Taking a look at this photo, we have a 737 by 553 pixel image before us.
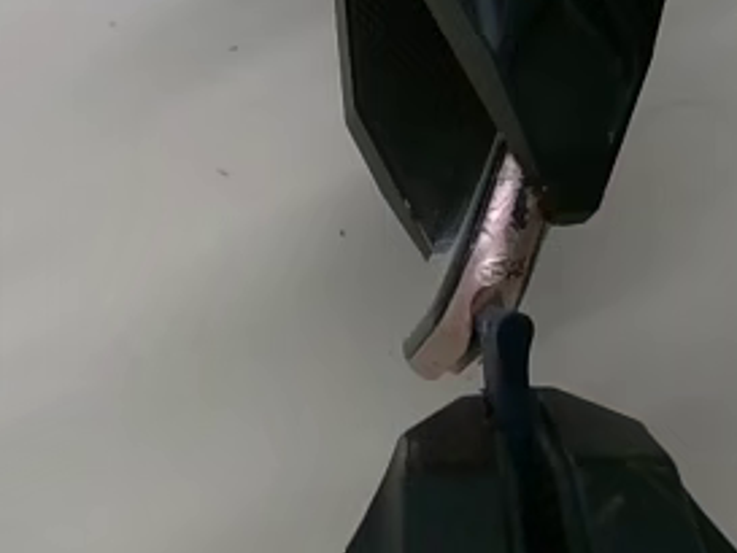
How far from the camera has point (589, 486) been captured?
0.238 feet

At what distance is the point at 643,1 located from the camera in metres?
0.110

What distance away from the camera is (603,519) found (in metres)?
0.070

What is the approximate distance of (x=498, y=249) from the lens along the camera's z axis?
11.3 centimetres

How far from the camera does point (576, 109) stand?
106 millimetres

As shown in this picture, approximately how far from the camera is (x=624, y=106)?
10.8cm

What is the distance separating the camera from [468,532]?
70mm
